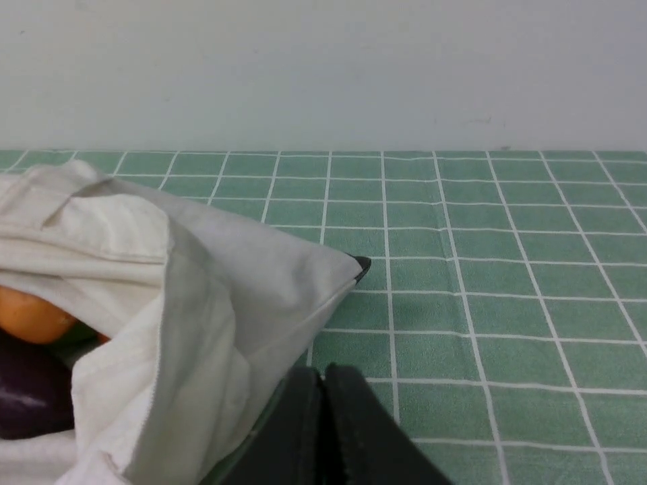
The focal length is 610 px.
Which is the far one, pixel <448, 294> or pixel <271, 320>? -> pixel <448, 294>
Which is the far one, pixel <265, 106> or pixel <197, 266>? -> pixel <265, 106>
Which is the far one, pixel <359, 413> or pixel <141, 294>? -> pixel <141, 294>
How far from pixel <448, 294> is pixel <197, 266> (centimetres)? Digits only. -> 21.2
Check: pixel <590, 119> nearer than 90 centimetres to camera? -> yes
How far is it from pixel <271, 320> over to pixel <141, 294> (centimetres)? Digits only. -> 6.9
